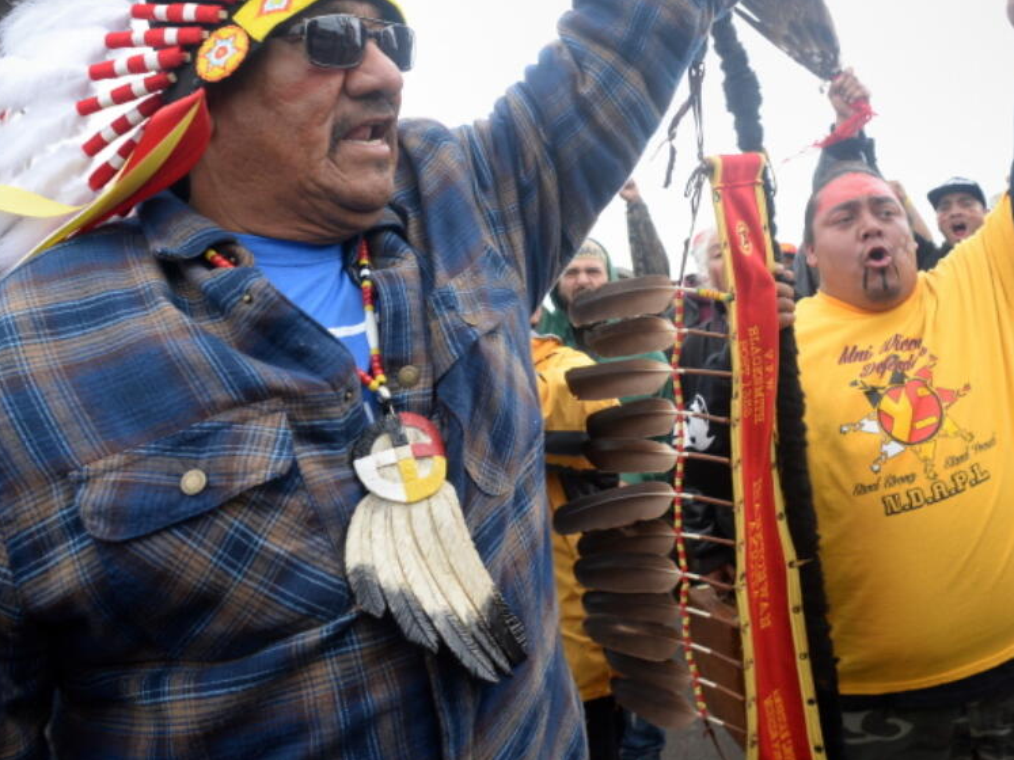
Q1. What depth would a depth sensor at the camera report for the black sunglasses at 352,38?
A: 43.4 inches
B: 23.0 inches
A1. A: 43.4 inches

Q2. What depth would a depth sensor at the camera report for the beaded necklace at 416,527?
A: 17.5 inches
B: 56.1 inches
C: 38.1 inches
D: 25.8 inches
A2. C: 38.1 inches

